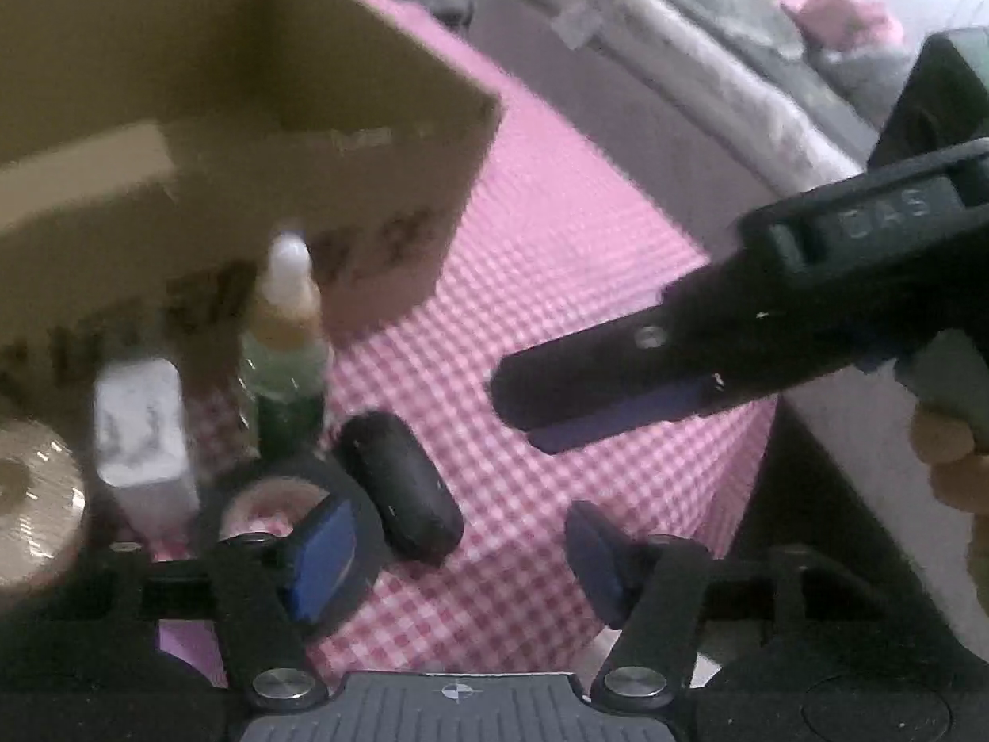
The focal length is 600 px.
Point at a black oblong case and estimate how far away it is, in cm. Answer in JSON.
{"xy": [399, 484], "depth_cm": 16.2}
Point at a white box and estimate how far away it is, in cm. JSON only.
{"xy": [142, 437], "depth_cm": 15.6}
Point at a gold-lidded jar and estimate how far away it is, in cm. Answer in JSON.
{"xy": [11, 508], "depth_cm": 13.4}
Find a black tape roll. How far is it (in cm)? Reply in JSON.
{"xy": [276, 492], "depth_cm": 19.4}
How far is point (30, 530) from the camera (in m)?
0.134
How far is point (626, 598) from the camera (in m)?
0.095
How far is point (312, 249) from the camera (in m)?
0.194
